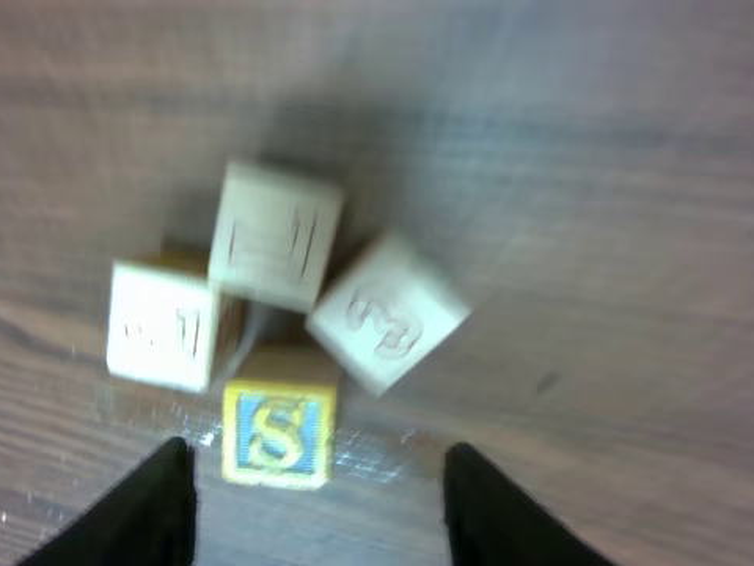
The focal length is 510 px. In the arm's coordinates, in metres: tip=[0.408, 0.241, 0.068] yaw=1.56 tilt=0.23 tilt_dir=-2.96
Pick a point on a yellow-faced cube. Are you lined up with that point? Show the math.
Yellow-faced cube: pixel (281, 390)
Spot straight below the gripper: (340, 371)
Error right in the picture ≈ -0.015 m
Error up in the picture ≈ -0.003 m
Picture right, in the arm's axes = (cos(yaw), sin(yaw)) = (cos(1.56), sin(1.56)) = (0.011, 1.000)
Picture up, in the arm's axes = (-sin(yaw), cos(yaw)) = (-1.000, 0.011)
Move = error right × picture right + error up × picture up = -0.015 × (0.011, 1.000) + (-0.003) × (-1.000, 0.011) = (0.003, -0.015) m
Goal = tip + move = (0.408, 0.241) + (0.003, -0.015) = (0.411, 0.226) m
Length of the move = √(0.003² + (-0.015)²) = 0.015 m
Lined up (within 0.02 m)? 0.015 < 0.02, so yes
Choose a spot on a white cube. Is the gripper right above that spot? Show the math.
White cube: pixel (390, 308)
Spot straight below the gripper: (340, 371)
Error right in the picture ≈ 0.013 m
Error up in the picture ≈ 0.020 m
Picture right, in the arm's axes = (cos(yaw), sin(yaw)) = (cos(1.56), sin(1.56)) = (0.011, 1.000)
Picture up, in the arm's axes = (-sin(yaw), cos(yaw)) = (-1.000, 0.011)
Move = error right × picture right + error up × picture up = 0.013 × (0.011, 1.000) + 0.020 × (-1.000, 0.011) = (-0.020, 0.013) m
Goal = tip + move = (0.408, 0.241) + (-0.020, 0.013) = (0.388, 0.254) m
Length of the move = √((-0.020)² + 0.013²) = 0.024 m
Lined up (within 0.02 m)? 0.024 ≥ 0.02, so no
